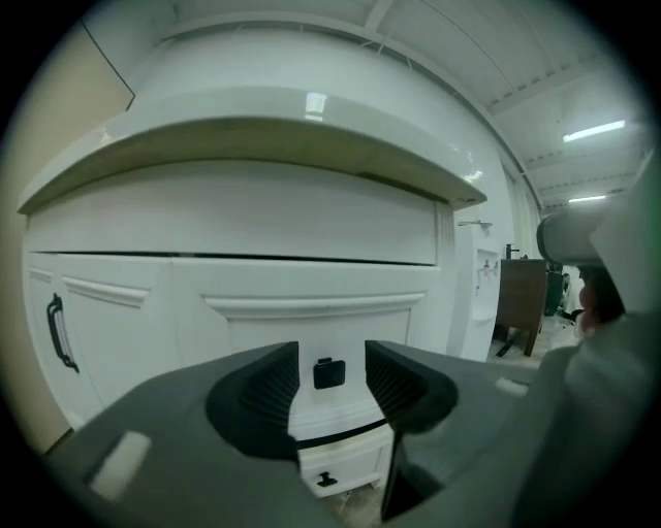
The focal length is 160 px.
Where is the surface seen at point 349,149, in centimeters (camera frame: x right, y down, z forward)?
(1.5, -10.1, 11.7)

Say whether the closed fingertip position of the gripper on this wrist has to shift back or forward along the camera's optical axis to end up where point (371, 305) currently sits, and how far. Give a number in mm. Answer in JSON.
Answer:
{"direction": "forward", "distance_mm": 43}

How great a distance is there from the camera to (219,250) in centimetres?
12.0

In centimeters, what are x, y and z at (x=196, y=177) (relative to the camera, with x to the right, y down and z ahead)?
(-13.0, -8.4, 11.0)

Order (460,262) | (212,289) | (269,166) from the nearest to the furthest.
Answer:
(212,289) → (269,166) → (460,262)

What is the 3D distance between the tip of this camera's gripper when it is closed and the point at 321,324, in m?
0.037

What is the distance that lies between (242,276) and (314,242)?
0.070 metres

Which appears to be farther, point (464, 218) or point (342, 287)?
point (464, 218)

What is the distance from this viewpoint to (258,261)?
0.401 ft

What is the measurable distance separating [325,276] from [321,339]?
0.207 feet

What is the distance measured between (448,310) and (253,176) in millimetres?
306

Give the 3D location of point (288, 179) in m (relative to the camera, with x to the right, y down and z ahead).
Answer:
(-0.042, -0.082, 0.137)

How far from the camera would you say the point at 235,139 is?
97 millimetres

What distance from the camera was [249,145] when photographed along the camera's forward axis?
107 mm

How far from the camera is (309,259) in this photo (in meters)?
0.144

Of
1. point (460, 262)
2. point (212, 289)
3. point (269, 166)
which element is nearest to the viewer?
point (212, 289)

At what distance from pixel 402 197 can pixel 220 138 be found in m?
0.200

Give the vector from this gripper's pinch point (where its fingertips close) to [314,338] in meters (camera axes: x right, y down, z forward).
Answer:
(-0.025, 0.018, 0.031)

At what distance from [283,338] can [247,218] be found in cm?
11.5

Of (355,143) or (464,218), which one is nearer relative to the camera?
(355,143)

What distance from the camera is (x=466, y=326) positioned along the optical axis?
0.495 metres

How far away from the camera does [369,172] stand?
0.493 ft

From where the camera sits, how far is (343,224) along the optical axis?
0.503 ft

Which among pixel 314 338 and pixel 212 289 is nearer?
pixel 212 289

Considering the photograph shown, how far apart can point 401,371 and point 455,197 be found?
0.768 feet

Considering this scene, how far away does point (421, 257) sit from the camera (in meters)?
0.185

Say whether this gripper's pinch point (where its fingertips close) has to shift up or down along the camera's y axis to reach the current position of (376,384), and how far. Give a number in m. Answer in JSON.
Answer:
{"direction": "down", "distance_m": 0.021}
